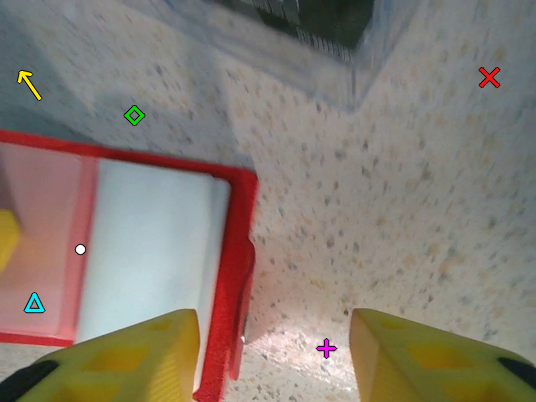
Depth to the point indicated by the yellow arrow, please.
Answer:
Approximately 7.5 inches
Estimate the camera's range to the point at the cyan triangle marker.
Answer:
Approximately 6.8 inches
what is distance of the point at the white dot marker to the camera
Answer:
Approximately 6.6 inches
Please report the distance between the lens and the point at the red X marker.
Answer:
Approximately 4.3 inches
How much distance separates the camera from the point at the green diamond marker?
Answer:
Approximately 6.4 inches
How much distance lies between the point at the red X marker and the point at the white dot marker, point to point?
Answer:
Approximately 7.6 inches
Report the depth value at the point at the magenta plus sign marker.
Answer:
Approximately 5.1 inches
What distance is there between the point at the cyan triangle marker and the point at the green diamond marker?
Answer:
Approximately 4.5 inches
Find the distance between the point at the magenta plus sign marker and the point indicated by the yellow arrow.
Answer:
Approximately 8.9 inches
